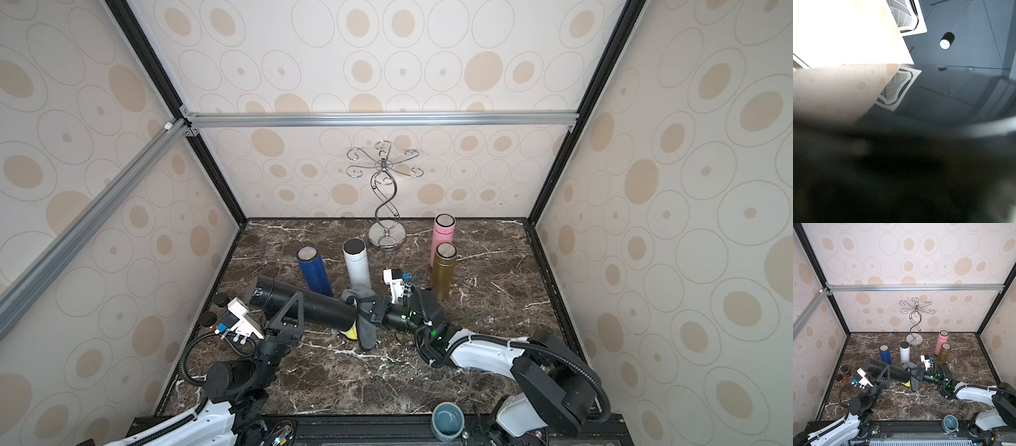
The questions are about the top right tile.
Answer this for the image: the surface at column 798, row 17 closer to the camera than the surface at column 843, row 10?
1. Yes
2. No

1.

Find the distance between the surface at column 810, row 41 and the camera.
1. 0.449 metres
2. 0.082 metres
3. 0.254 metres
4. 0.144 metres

1.

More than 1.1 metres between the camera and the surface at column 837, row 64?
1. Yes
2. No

2.

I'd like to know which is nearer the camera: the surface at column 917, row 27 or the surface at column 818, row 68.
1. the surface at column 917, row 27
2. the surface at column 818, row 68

2.

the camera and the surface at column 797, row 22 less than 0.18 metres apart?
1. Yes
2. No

2.

